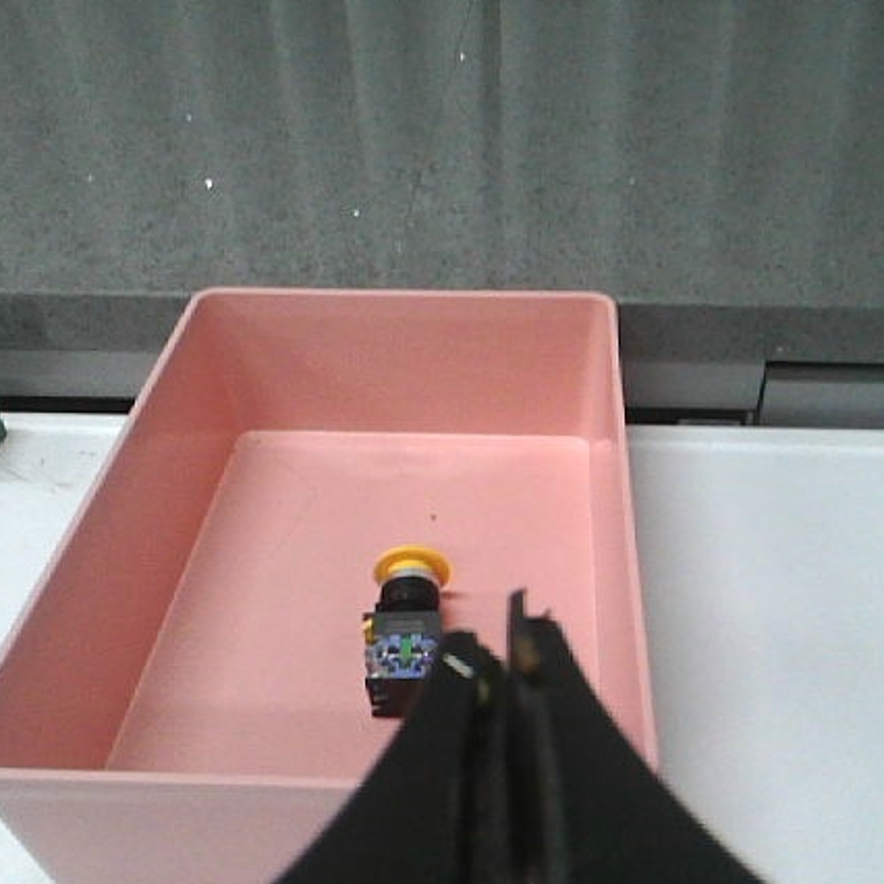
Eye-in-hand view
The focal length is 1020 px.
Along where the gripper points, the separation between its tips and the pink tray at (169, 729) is 28.9 centimetres.
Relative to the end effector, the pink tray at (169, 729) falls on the left.
